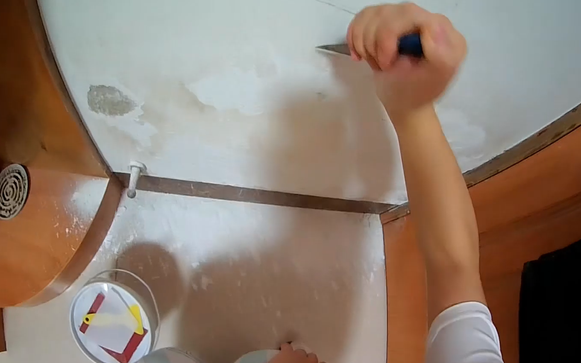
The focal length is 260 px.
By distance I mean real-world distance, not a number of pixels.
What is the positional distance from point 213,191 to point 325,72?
1.486ft

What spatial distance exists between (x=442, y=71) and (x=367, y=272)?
0.739m

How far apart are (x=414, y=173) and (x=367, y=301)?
64.2 cm

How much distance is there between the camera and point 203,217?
25.61 inches

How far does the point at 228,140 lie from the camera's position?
0.426m

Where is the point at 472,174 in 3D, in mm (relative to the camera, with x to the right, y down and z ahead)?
(430, -18, 513)

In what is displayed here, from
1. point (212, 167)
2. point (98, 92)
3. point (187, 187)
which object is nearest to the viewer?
point (98, 92)

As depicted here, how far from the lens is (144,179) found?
582 mm

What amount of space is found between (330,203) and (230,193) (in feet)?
0.888

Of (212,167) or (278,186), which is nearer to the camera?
(212,167)

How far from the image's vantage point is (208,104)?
1.093 feet

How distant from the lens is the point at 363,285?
28.81 inches

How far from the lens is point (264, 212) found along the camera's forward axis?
2.326 ft

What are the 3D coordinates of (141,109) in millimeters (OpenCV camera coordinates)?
(-215, -104, 325)

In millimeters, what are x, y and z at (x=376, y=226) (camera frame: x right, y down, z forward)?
(281, 145, 819)

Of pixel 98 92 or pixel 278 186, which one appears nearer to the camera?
pixel 98 92

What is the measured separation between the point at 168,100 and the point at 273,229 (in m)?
0.473

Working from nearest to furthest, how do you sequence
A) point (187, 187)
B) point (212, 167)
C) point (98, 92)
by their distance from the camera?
point (98, 92) < point (212, 167) < point (187, 187)

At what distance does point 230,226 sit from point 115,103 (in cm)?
43.7

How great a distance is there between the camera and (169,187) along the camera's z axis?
0.611m

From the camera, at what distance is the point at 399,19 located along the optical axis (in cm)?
11.7

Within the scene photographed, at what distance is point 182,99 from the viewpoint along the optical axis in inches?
12.29
